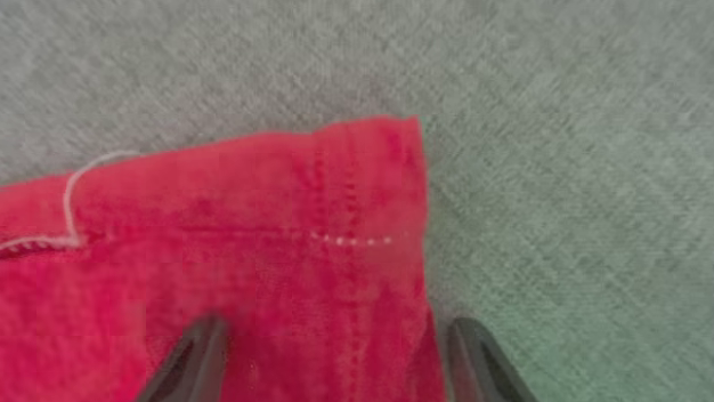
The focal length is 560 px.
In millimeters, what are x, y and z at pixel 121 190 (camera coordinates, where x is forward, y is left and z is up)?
(101, 43, 2)

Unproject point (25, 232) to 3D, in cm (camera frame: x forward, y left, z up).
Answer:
(10.0, 6.0, -0.6)

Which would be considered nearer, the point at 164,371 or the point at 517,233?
the point at 164,371

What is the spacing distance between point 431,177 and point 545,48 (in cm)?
3.4

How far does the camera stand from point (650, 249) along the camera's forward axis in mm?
111

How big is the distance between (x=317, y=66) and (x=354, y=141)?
0.69 inches

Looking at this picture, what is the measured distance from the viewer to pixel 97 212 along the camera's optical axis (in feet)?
0.329

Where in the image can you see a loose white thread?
(69, 208)

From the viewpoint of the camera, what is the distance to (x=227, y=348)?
0.098m

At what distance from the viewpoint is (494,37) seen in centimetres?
11.2

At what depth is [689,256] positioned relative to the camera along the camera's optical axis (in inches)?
4.39

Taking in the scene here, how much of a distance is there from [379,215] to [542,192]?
1.29 inches

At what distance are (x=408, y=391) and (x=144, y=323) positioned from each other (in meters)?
0.050

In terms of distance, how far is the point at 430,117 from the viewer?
10.9cm

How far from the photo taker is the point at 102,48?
0.106 metres

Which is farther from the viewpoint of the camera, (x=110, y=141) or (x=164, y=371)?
(x=110, y=141)

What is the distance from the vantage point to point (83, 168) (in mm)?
103
